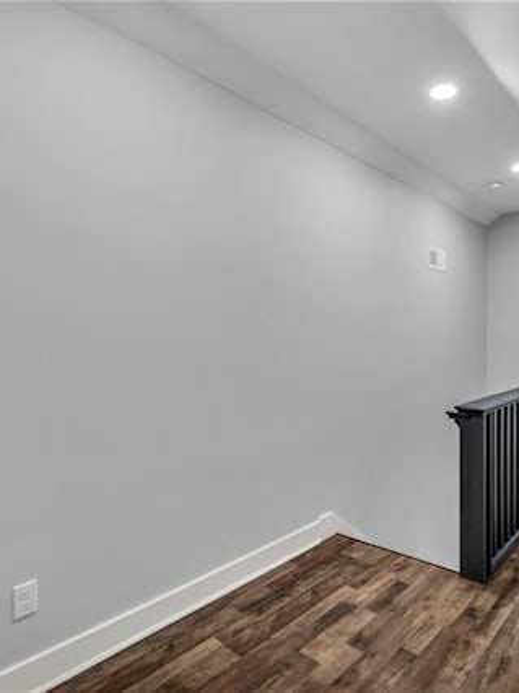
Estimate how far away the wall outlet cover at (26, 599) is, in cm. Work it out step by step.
Opposite edges: (24, 581), (25, 618)
Physical size ≈ 13.3 cm
Apparent size = √((25 − 24)² + (618 − 581)²) = 37 px
Focal length ≈ 490 px
Distance = focal length × physical size / apparent size = 490 × 13.3 / 37 = 176.1 cm
